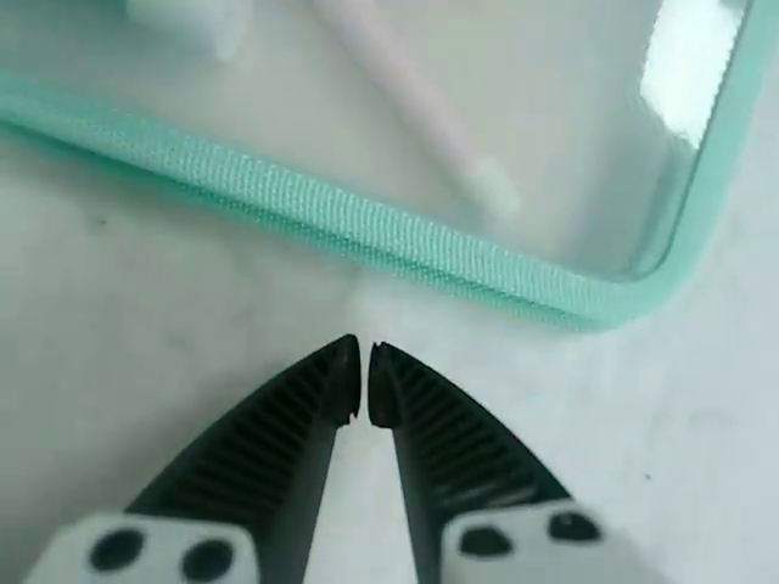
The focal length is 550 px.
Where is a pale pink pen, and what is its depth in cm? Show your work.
Position in the image: (371, 43)
Edge pixels: (403, 114), (436, 87)
Apparent size = √((436 − 403)² + (114 − 87)²) = 43 px
True size ≈ 1.3 cm
Depth = focal length × true size / apparent size = 550 × 1.3 / 43 = 16.6 cm
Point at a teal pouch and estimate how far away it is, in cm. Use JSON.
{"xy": [610, 104], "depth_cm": 17.0}
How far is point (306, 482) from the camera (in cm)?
9.7
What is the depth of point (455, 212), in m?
0.16
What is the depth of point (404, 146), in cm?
16.1
